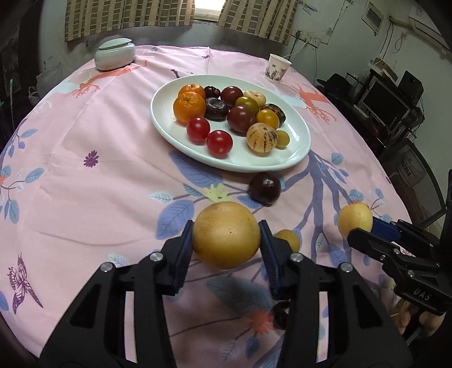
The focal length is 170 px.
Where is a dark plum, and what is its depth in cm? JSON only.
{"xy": [265, 188], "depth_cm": 17.7}
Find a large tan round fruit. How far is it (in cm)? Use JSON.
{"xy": [226, 235], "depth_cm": 9.7}
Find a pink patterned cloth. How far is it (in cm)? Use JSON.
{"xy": [99, 184], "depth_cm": 15.8}
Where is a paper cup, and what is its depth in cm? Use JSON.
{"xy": [277, 67], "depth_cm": 42.2}
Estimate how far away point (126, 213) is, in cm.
14.8
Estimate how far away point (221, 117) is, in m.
0.253
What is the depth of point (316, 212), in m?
0.202
